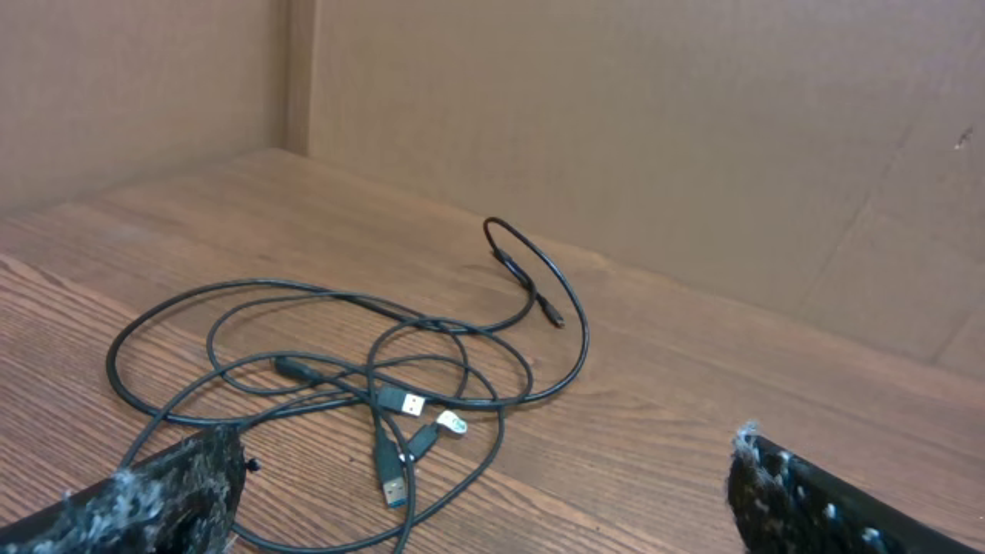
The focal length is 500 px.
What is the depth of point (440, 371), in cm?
37.6
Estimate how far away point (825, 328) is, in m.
0.575
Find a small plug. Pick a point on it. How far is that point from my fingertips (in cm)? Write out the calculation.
Where the fingertips would meet: at (488, 455), depth ≈ 9.5 cm
Small plug: at (394, 399), depth ≈ 33.1 cm
Forward = object depth - fingertip depth = 33.1 - 9.5 = 23.6 cm
Right of the fingertips ≈ -6.5 cm
Down from the fingertips ≈ 4.6 cm
Distance = √(forward² + right² + down²) = √(23.6² + (-6.5)² + 4.6²) = 24.9 cm
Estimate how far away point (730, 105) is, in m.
0.518
